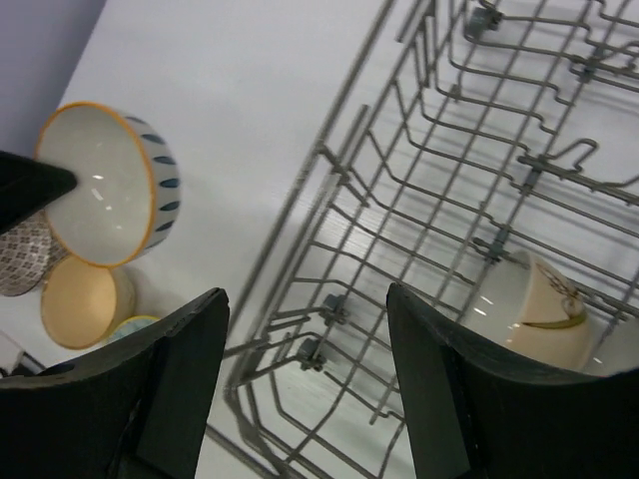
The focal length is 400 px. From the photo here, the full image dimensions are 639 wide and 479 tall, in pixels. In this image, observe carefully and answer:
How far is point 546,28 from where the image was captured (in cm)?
38.0

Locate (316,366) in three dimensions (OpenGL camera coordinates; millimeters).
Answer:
(-6, -126, -400)

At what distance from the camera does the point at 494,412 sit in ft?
0.19

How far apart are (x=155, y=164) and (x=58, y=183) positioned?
9.8 cm

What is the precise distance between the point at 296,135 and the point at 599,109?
12.01 inches

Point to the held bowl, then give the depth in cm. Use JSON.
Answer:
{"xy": [105, 190], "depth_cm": 30.9}

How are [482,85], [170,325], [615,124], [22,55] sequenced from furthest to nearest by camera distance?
[22,55] > [482,85] > [615,124] > [170,325]

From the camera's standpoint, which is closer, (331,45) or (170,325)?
(170,325)

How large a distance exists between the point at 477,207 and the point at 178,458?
0.35 metres

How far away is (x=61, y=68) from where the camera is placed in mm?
595

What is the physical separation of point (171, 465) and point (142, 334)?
3.2 cm

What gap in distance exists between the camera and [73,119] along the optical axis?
26.9 cm

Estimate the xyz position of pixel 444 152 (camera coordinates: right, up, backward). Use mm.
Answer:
(128, 94, -410)

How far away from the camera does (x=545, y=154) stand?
0.35 metres

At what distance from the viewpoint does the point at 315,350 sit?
1.313 ft

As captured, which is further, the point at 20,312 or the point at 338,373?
the point at 20,312

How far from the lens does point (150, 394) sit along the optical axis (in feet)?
0.27

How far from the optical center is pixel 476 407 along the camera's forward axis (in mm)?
65
